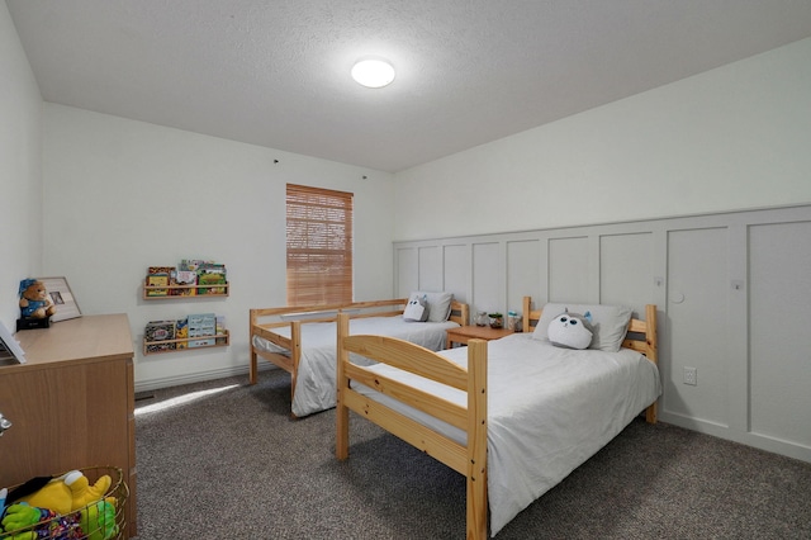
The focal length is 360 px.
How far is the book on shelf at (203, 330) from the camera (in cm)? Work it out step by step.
Edges: (202, 313), (202, 346)
Real size ≈ 31.9 cm
Size in pixels = 346 - 313 = 33 px
Depth = focal length * real size / size in pixels = 360 * 31.9 / 33 = 348.0 cm
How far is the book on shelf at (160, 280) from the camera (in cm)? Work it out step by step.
Edges: (160, 266), (160, 297)
Real size ≈ 28.3 cm
Size in pixels = 297 - 266 = 31 px
Depth = focal length * real size / size in pixels = 360 * 28.3 / 31 = 328.6 cm
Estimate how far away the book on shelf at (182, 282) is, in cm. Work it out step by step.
Edges: (168, 285), (197, 285)
Real size ≈ 26.5 cm
Size in pixels = 197 - 168 = 29 px
Depth = focal length * real size / size in pixels = 360 * 26.5 / 29 = 329.0 cm
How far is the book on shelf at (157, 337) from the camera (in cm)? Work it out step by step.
Edges: (159, 320), (159, 352)
Real size ≈ 28.8 cm
Size in pixels = 352 - 320 = 32 px
Depth = focal length * real size / size in pixels = 360 * 28.8 / 32 = 324.0 cm
